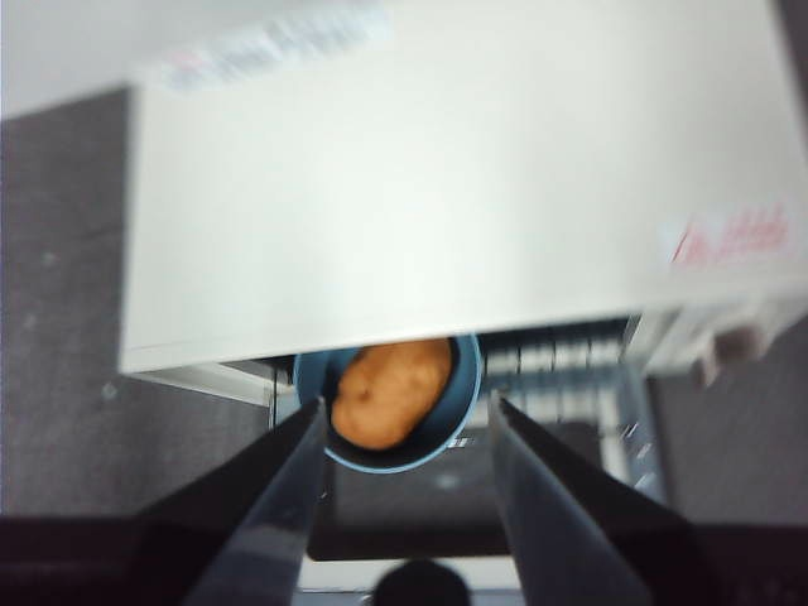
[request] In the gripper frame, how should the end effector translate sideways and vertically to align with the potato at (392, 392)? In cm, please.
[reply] left by 1.3 cm / down by 10.3 cm
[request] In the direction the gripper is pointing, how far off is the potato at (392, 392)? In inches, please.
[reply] roughly 7.3 in
